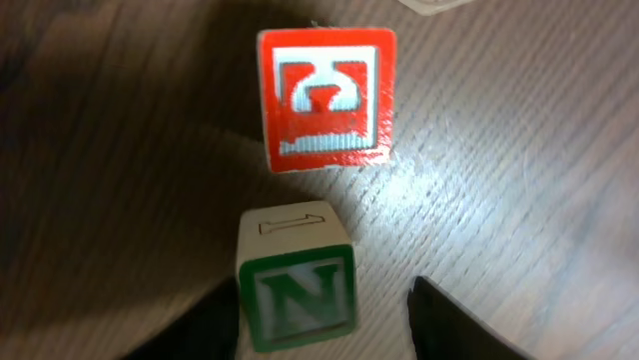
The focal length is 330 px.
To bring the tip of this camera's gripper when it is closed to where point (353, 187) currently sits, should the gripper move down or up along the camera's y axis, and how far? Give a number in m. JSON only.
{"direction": "up", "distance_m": 0.031}

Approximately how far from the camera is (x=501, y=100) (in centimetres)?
11.3

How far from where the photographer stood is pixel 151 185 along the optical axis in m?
0.10

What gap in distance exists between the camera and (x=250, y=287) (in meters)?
0.08

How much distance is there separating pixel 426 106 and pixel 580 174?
0.249ft

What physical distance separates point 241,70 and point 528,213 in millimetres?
121

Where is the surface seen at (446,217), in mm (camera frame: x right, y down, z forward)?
(47, 14, 123)

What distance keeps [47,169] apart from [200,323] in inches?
2.54

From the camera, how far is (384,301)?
128 mm

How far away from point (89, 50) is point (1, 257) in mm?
66

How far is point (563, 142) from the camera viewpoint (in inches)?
4.86

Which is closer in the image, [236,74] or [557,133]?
[236,74]

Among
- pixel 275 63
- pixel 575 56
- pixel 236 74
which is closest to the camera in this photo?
pixel 275 63

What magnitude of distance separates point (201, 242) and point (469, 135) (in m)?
0.10

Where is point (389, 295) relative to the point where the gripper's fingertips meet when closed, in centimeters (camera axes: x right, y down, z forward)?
(2.8, 1.2, 3.2)

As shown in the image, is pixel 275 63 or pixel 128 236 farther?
pixel 128 236

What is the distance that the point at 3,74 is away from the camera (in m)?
0.08

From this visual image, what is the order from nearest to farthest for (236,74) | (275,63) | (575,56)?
(275,63), (236,74), (575,56)

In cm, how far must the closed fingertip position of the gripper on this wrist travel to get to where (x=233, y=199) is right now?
4.0

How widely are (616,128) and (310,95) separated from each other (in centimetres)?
13.2

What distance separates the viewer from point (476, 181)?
0.12 m

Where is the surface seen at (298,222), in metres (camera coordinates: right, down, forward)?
(-0.007, 0.012, 0.094)

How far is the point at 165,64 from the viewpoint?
0.09 meters

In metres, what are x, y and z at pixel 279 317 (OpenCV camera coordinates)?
(-0.011, 0.035, 0.082)

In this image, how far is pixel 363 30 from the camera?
2.66 inches

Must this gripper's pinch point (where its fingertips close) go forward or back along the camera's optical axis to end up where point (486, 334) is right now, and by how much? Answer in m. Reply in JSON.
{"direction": "back", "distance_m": 0.033}

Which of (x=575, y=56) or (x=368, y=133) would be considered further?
(x=575, y=56)
